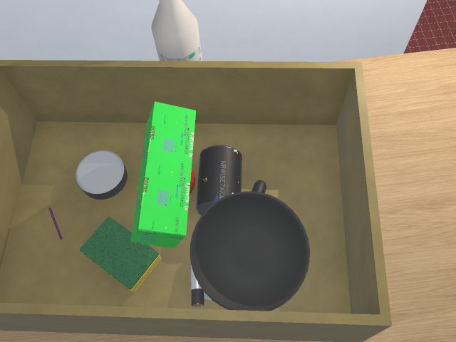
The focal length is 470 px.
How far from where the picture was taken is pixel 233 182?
76.9cm

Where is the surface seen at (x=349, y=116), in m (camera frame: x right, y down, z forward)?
(0.199, -0.089, 0.770)

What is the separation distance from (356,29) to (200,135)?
2.311ft

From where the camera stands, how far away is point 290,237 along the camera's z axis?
2.220ft

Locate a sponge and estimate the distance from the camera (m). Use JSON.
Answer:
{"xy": [120, 254], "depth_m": 0.755}

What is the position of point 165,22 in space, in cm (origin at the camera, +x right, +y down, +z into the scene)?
(-9.7, -23.1, 73.1)

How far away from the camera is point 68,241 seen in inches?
31.56

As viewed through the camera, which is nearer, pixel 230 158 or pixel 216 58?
pixel 230 158

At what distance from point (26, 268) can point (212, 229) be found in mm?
335

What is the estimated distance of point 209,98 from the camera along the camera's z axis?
825 millimetres

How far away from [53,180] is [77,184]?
45 mm

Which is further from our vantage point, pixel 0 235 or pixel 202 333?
pixel 0 235

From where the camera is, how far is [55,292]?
2.505 feet

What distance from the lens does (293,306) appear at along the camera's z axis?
0.740 meters

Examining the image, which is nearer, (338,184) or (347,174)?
(347,174)

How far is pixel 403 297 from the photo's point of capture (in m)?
0.744

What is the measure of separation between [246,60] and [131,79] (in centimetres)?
68.3

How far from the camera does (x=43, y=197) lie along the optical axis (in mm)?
840
